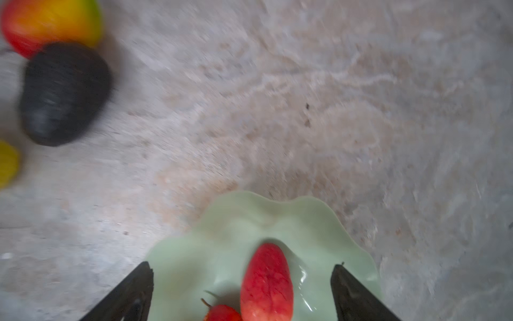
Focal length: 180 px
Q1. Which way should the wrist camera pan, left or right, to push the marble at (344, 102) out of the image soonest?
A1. Left

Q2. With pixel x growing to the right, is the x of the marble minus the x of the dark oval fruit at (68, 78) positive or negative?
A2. Positive

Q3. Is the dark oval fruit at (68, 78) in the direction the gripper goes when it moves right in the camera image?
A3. No

